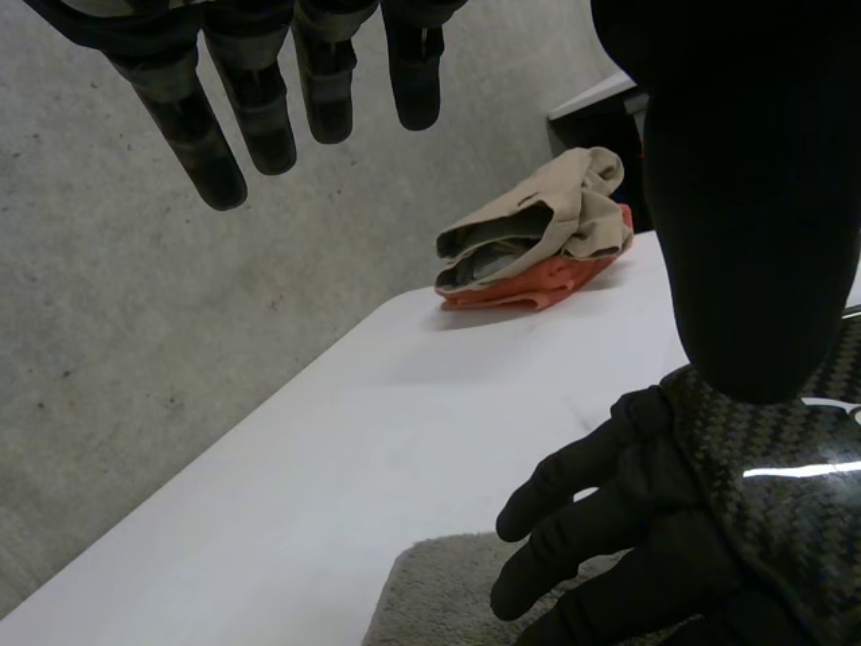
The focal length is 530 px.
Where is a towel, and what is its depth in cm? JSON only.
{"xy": [560, 211], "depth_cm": 52.5}
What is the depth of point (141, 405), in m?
0.62
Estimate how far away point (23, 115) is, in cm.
56.7
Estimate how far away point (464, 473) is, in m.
0.39
